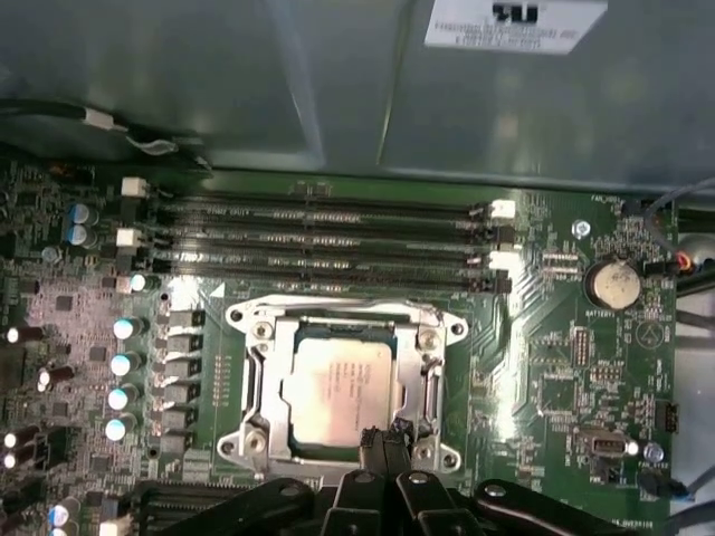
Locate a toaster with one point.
Not in frame
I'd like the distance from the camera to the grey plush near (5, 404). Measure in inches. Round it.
Not in this picture
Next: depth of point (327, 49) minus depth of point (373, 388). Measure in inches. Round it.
-3
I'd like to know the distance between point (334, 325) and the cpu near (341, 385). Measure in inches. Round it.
1
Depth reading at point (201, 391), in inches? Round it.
7
